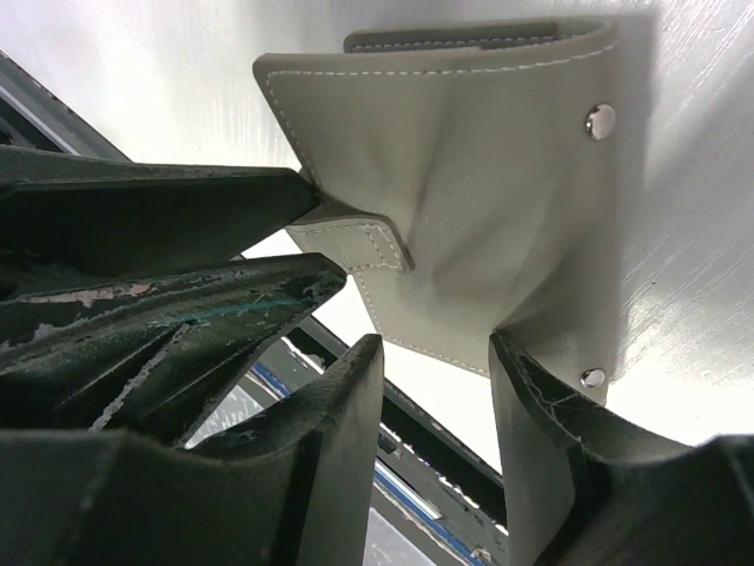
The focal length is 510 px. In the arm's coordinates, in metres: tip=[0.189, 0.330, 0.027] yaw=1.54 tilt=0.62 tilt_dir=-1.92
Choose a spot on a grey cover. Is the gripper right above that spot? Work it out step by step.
Grey cover: at (456, 164)
Going straight down, the gripper lands at: (447, 329)
Gap right in the image ~ 0.009 m
Gap up in the image ~ 0.062 m
Image right, in the arm's axes = (cos(yaw), sin(yaw)) = (cos(1.54), sin(1.54)) = (0.031, 1.000)
Image up, in the arm's axes = (-sin(yaw), cos(yaw)) = (-1.000, 0.031)
Move = gap right * image right + gap up * image up = 0.009 * (0.031, 1.000) + 0.062 * (-1.000, 0.031) = (-0.062, 0.011) m
Target = tip + move = (0.189, 0.330) + (-0.062, 0.011) = (0.127, 0.341) m
Distance to move = sqrt((-0.062)**2 + 0.011**2) = 0.063 m
Lined up (within 0.02 m)? 0.063 >= 0.02, so no
